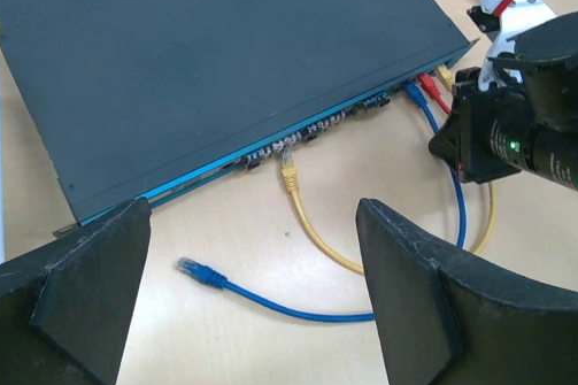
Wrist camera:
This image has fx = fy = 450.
To wedge a folded napkin into the gap between the loose yellow plug at (x=291, y=176) and the loose blue plug at (x=197, y=270), which side of the loose blue plug at (x=197, y=270) should it go against, from the camera's view: right or left?
Right.
Scanning the photo from the right edge inward, does the loose blue plug at (x=197, y=270) show up earlier than the loose yellow plug at (x=291, y=176)?
No.
Once the picture is rotated 180 degrees, which would have the larger top-origin y pixel value, the loose blue plug at (x=197, y=270) or the loose yellow plug at (x=291, y=176)?
The loose yellow plug.
